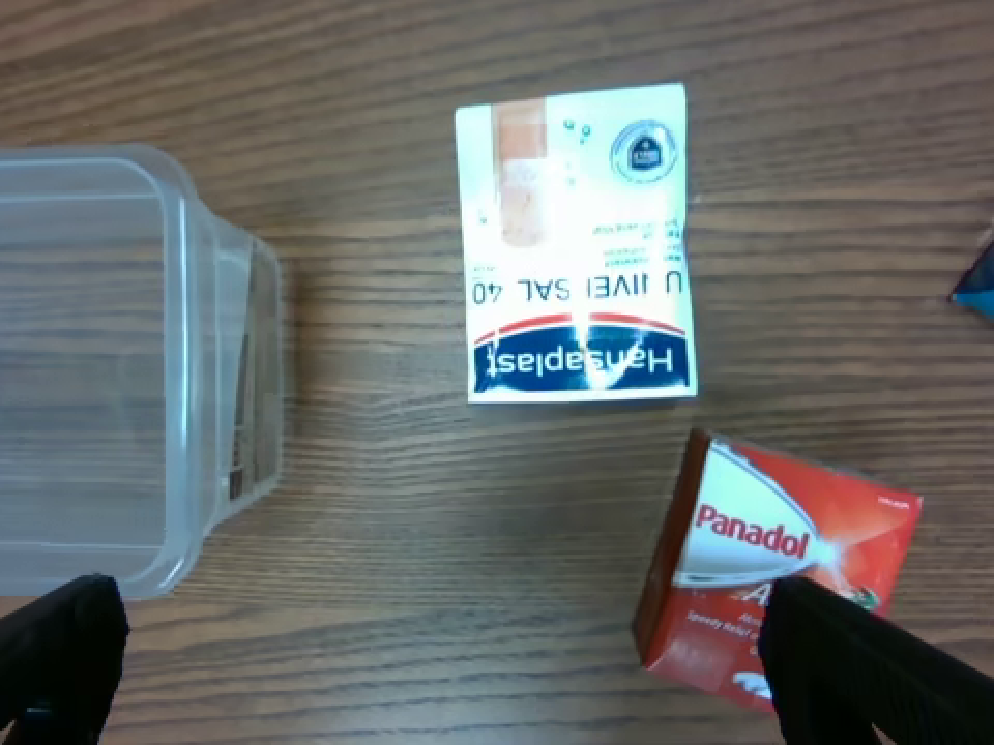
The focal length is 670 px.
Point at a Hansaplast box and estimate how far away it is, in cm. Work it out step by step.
Pixel: (582, 249)
Endpoints: (569, 94), (584, 400)
Apparent span = sqrt((584 - 569)**2 + (400 - 94)**2) = 306 px
Real span ~ 10.6 cm
Depth = focal length * real span / apparent span = 670 * 10.6 / 306 = 23.2 cm
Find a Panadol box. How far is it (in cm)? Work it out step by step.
Pixel: (781, 559)
Endpoints: (736, 700), (808, 463)
Apparent span = sqrt((808 - 736)**2 + (700 - 463)**2) = 248 px
Real span ~ 8.6 cm
Depth = focal length * real span / apparent span = 670 * 8.6 / 248 = 23.2 cm
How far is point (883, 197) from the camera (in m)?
0.25
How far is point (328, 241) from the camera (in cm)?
28.5
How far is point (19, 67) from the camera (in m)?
0.31
